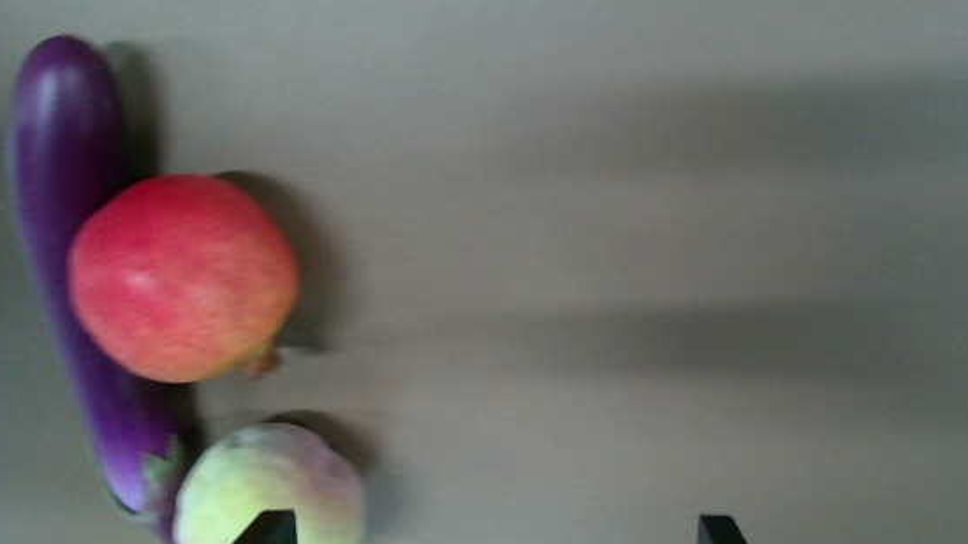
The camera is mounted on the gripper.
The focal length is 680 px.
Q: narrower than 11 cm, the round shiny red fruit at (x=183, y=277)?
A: Yes
